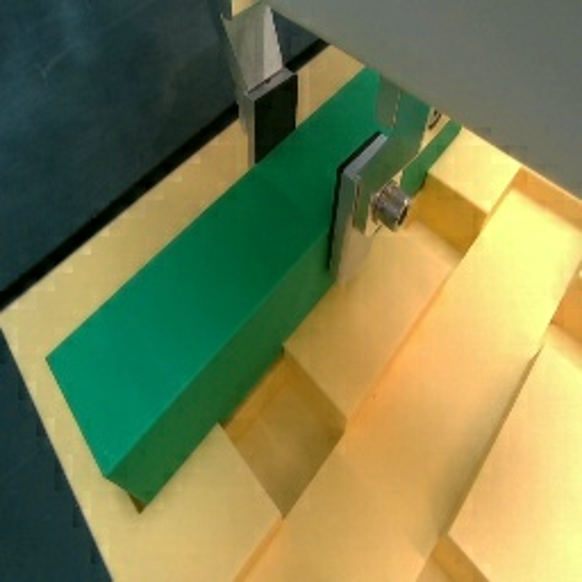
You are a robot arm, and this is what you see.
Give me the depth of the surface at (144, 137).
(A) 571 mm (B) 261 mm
B
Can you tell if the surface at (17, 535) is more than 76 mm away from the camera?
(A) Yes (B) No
A
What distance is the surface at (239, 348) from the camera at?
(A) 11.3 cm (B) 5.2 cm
A
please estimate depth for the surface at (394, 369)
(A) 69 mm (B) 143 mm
B
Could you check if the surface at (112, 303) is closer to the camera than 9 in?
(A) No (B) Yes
B
